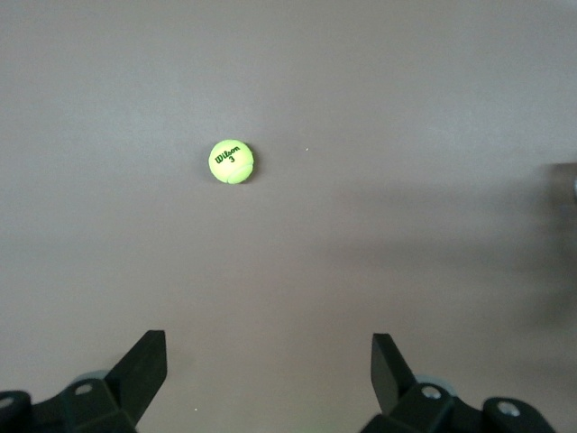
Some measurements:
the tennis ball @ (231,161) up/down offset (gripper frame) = 11.8 centimetres up.
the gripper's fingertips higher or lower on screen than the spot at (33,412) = Higher.
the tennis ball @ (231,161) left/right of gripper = Left.
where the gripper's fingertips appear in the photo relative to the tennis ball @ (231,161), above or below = Below.
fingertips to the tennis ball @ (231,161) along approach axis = 37.3 centimetres.
